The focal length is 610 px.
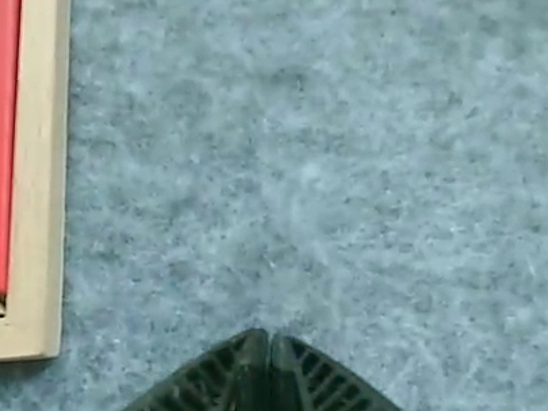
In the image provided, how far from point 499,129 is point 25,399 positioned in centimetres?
13.5

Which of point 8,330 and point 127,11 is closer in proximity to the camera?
point 8,330

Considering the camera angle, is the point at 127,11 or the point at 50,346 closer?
the point at 50,346

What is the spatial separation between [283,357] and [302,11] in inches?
3.96

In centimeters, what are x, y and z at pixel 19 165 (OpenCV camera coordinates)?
(-6.2, -1.0, 15.5)

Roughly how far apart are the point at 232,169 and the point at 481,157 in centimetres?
6.4

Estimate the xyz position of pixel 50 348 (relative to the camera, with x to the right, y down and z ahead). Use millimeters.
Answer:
(-52, 33, 145)

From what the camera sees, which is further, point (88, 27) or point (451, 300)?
point (88, 27)

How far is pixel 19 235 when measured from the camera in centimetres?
14.9

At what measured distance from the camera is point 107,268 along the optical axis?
0.507 feet

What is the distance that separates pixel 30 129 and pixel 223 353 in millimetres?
81

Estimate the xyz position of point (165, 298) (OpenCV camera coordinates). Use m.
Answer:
(-0.027, 0.023, 0.151)

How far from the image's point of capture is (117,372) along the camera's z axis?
14.6cm

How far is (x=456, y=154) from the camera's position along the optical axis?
0.156 metres

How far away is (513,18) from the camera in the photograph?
16.6 centimetres

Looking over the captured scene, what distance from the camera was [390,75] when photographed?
164 millimetres

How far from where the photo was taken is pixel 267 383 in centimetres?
11.6

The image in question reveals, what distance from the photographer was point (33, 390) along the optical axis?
0.481 feet

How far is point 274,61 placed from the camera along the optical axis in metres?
0.168

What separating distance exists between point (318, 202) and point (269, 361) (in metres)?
0.050
